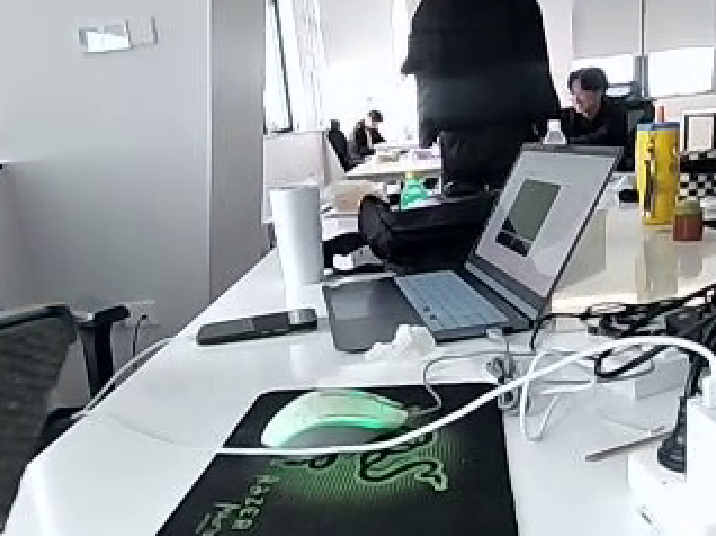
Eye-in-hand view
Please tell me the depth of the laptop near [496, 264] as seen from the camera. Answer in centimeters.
approx. 99.4 cm

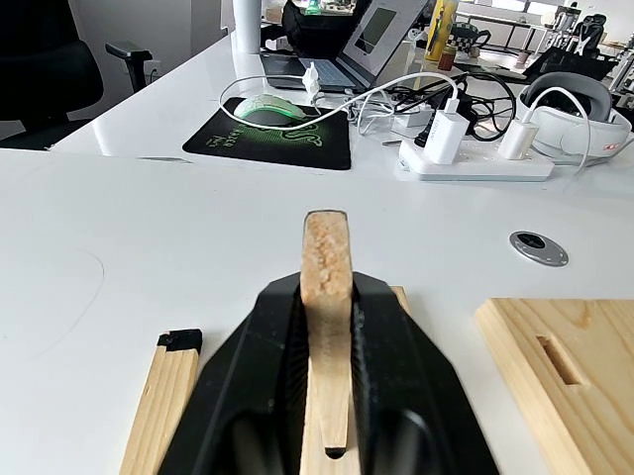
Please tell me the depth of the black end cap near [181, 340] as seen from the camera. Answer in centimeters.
approx. 18.9 cm

